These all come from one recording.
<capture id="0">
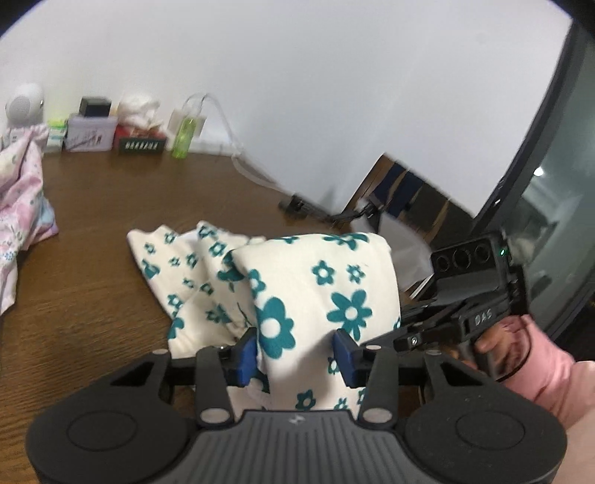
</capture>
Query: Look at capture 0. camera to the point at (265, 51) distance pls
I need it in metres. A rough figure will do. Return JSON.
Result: {"result_m": 0.55}
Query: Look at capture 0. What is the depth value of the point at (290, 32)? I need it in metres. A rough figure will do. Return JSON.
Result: {"result_m": 0.53}
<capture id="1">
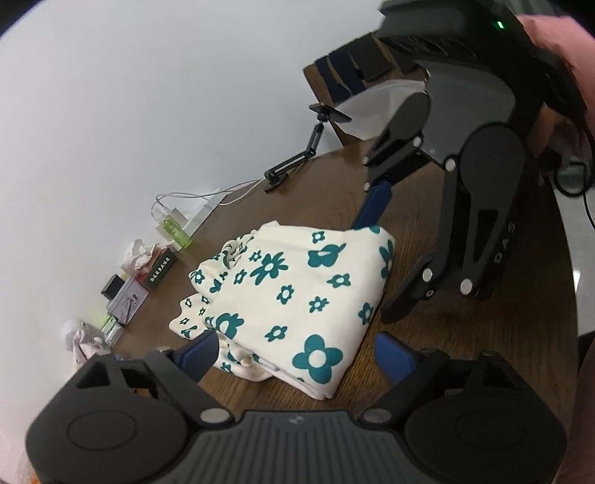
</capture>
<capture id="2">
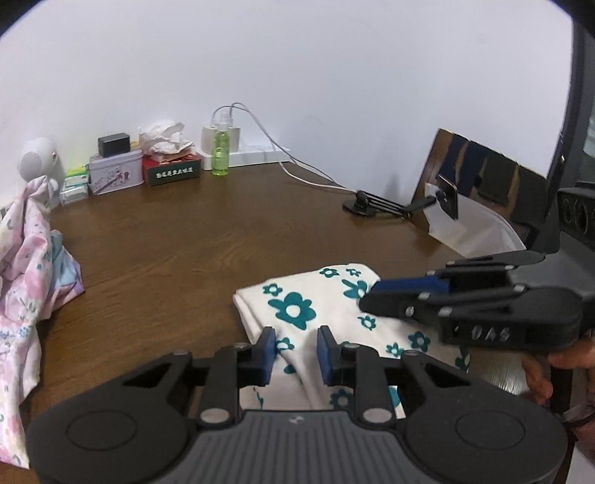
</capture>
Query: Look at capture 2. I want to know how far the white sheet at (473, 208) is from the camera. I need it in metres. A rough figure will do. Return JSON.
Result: {"result_m": 0.58}
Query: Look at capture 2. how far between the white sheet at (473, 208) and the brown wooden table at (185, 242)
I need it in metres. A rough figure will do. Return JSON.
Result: {"result_m": 0.63}
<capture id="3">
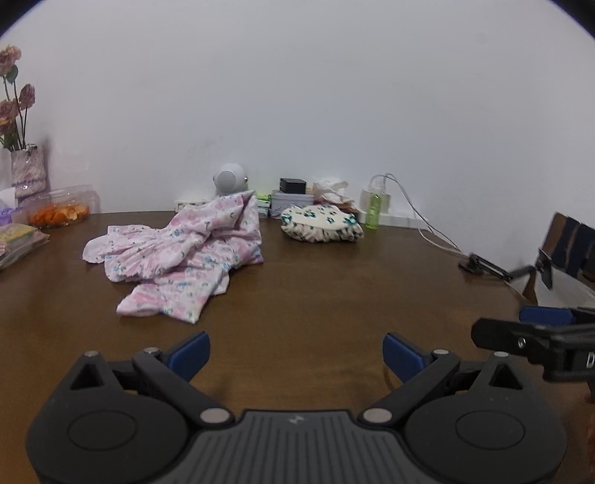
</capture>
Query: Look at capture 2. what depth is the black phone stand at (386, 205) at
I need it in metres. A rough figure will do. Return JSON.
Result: {"result_m": 0.48}
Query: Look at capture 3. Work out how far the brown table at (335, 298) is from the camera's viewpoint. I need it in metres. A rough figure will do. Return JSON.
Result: {"result_m": 0.36}
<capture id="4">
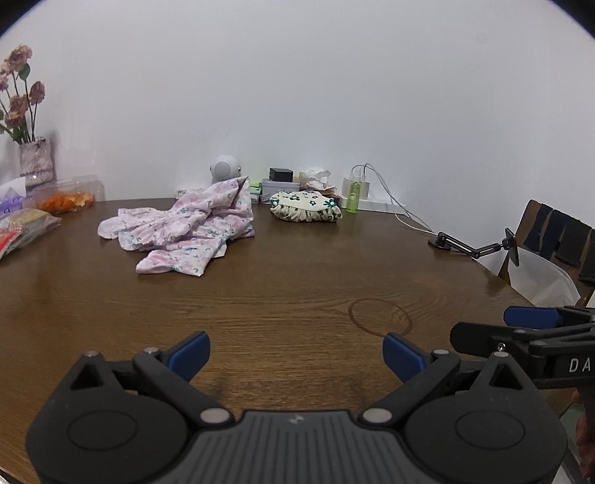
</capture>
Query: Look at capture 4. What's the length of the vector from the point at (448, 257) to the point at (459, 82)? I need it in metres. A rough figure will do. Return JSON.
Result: {"result_m": 0.70}
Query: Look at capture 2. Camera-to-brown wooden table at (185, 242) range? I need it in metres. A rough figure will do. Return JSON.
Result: {"result_m": 0.31}
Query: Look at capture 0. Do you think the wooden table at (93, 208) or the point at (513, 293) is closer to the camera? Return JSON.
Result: {"result": "point at (513, 293)"}
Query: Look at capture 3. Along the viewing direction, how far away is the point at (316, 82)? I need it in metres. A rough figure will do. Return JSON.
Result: {"result_m": 0.60}
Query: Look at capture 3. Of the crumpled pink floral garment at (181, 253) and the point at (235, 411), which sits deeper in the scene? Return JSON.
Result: {"result": "crumpled pink floral garment at (181, 253)"}
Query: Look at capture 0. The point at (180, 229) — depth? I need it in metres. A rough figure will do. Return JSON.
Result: {"result_m": 0.34}
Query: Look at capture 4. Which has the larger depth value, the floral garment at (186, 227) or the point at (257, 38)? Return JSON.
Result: {"result": "point at (257, 38)"}
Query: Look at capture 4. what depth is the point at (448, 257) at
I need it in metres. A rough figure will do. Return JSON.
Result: {"result_m": 0.53}
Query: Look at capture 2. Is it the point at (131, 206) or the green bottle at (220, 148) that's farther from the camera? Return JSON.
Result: {"result": "green bottle at (220, 148)"}
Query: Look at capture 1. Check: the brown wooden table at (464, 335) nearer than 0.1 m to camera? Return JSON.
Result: {"result": false}
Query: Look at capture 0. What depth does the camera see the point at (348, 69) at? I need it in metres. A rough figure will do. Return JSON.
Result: {"result_m": 0.75}
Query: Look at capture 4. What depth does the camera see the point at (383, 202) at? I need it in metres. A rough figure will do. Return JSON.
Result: {"result_m": 0.83}
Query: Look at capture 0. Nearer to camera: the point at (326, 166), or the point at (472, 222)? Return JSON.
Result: {"result": "point at (472, 222)"}
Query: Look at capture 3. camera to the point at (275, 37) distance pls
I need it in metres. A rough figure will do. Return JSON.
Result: {"result_m": 0.53}
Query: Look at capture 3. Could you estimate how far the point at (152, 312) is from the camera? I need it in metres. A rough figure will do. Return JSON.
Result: {"result_m": 0.28}
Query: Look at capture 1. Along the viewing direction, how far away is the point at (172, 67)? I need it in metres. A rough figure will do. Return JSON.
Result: {"result_m": 0.66}
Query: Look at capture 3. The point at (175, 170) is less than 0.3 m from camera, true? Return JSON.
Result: {"result": false}
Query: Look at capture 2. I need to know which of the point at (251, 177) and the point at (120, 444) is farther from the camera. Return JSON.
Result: {"result": "point at (251, 177)"}
